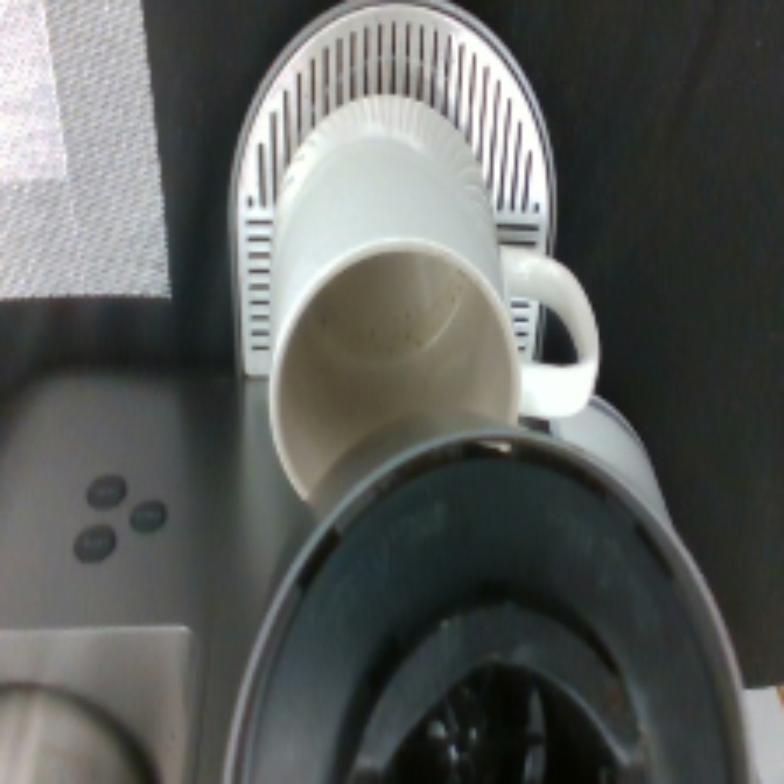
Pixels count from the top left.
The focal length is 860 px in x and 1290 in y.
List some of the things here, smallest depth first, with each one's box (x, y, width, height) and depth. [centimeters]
- black coffee machine: [0, 0, 749, 784]; 16.8 cm
- metal drip tray: [231, 4, 325, 374]; 36.4 cm
- white mug: [270, 94, 328, 406]; 40.1 cm

